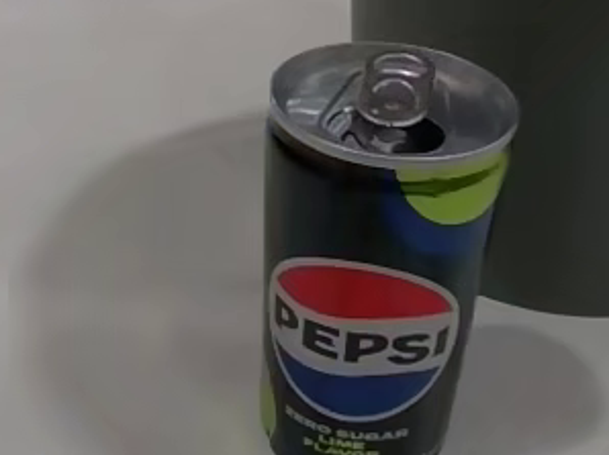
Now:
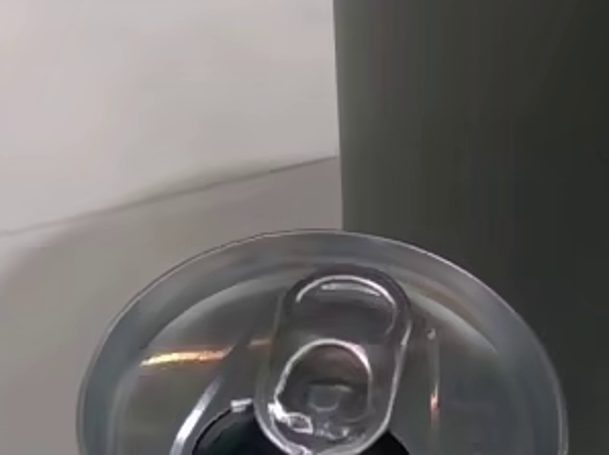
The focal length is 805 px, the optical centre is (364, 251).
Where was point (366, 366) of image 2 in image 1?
[413, 91]
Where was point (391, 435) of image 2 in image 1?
[428, 120]
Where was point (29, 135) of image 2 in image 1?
[93, 90]
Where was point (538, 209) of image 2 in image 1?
[497, 69]
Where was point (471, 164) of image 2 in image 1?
[453, 45]
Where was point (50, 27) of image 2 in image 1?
[93, 16]
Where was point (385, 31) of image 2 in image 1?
out of view
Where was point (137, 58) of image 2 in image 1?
[169, 38]
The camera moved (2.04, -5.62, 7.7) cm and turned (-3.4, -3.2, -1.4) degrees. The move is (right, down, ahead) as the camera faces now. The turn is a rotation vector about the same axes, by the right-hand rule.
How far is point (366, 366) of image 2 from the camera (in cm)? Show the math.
Match in image 1: (413, 91)
Lens distortion: small
With the camera's turn undone = (413, 91) rotated by (3.4, 3.2, 1.4) degrees = (464, 42)
Parallax in y = 42 - 366 = -324 px
Pixels from centre = 42 - 251 = -209 px
Depth = (focal length * move down - pixels from centre * move ahead) / parallax = (805 * (-5.62) - (-209) * 7.7) / (-324) = (-4524.1 - (-1609.3)) / (-324) = -2914.8 / (-324) = 9.0 cm
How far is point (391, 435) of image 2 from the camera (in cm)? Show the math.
Match in image 1: (428, 120)
Lens distortion: small
With the camera's turn undone = (428, 120) rotated by (3.4, 3.2, 1.4) degrees = (478, 72)
Parallax in y = 72 - 435 = -363 px
Pixels from centre = 72 - 251 = -179 px
Depth = (focal length * move down - pixels from centre * move ahead) / parallax = (805 * (-5.62) - (-179) * 7.7) / (-363) = (-4524.1 - (-1378.3)) / (-363) = -3145.8 / (-363) = 8.7 cm
